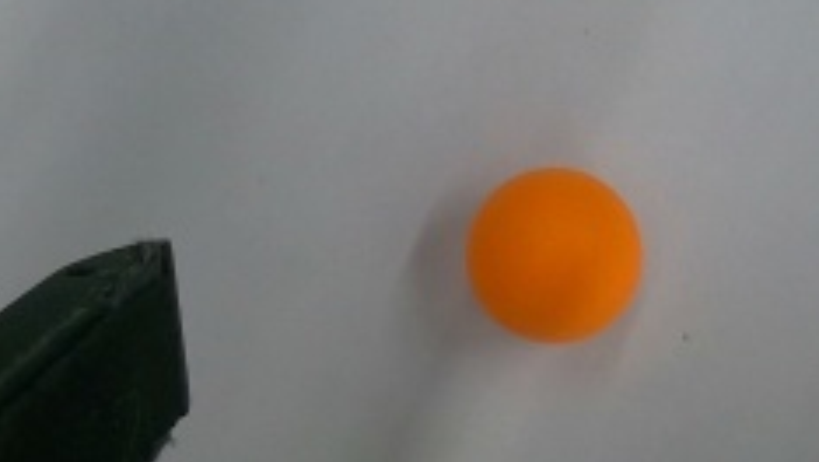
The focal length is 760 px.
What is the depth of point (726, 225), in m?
0.203
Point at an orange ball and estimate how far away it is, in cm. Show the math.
Position in the image: (554, 239)
Endpoints: (553, 169), (553, 341)
Apparent span = 341 − 169 = 172 px
True span ≈ 3.8 cm
Distance from the camera = focal length × true span ÷ apparent span = 760 × 3.8 ÷ 172 = 16.8 cm
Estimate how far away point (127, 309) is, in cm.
7.5
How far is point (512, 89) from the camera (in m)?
0.206
